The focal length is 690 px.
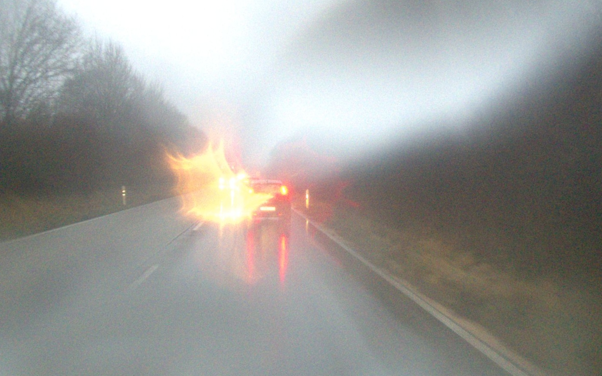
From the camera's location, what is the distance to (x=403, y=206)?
3037cm

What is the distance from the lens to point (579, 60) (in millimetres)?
17674

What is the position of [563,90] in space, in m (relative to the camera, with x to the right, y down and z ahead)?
(6.55, -2.31, 17.55)

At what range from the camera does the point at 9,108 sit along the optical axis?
28236 mm

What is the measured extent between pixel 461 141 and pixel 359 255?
13175 millimetres

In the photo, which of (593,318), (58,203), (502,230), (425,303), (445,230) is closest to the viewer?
(593,318)

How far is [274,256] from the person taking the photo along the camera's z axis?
23356mm

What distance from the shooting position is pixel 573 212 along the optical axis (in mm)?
14862

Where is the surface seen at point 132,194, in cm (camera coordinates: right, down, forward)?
(-841, 31, 3423)

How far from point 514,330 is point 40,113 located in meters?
30.9

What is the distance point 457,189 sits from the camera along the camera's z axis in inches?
927

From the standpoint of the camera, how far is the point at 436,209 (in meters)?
27.0

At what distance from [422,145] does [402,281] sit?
76.9ft

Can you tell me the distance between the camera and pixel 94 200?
39.0m

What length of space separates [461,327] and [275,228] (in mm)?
15958

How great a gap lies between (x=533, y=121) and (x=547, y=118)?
114 inches

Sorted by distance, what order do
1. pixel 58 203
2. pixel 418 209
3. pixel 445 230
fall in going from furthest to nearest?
pixel 58 203 > pixel 418 209 > pixel 445 230

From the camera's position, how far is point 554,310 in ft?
27.1

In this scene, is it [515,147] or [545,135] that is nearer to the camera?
[545,135]

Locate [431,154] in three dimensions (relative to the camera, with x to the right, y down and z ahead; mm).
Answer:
(6317, -1538, 33873)

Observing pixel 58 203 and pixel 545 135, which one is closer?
pixel 545 135

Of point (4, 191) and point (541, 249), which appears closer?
point (541, 249)

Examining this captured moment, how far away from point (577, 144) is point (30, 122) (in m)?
27.1
